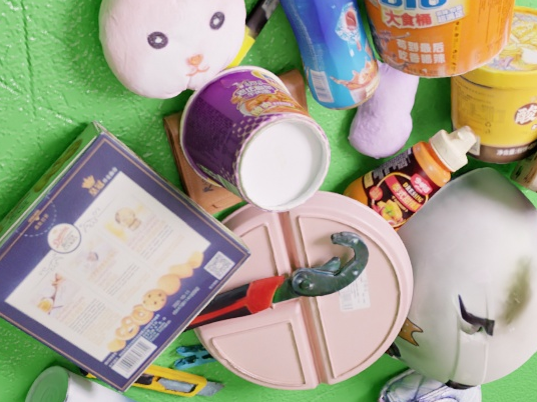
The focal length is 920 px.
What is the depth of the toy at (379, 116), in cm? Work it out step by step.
Edge pixels: (402, 72), (368, 156)
Actual size parallel to the image plane ≈ 8.8 cm
Size in pixels = √((402 − 368)² + (156 − 72)²) = 91 px
Depth = focal length × actual size ÷ size in pixels = 920 × 8.8 ÷ 91 = 89.0 cm
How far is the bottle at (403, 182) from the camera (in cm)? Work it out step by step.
Edge pixels: (376, 212), (468, 126)
Actual size parallel to the image plane ≈ 12.3 cm
Size in pixels = √((468 − 376)² + (212 − 126)²) = 126 px
Depth = focal length × actual size ÷ size in pixels = 920 × 12.3 ÷ 126 = 89.8 cm
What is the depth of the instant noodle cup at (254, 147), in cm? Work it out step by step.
Edge pixels: (205, 84), (304, 202)
Actual size parallel to the image plane ≈ 12.9 cm
Size in pixels = √((304 − 205)² + (202 − 84)²) = 154 px
Depth = focal length × actual size ÷ size in pixels = 920 × 12.9 ÷ 154 = 77.1 cm
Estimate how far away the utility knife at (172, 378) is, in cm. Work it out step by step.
Edge pixels: (140, 376), (218, 391)
Actual size parallel to the image plane ≈ 8.2 cm
Size in pixels = √((218 − 140)² + (391 − 376)²) = 79 px
Depth = focal length × actual size ÷ size in pixels = 920 × 8.2 ÷ 79 = 95.5 cm
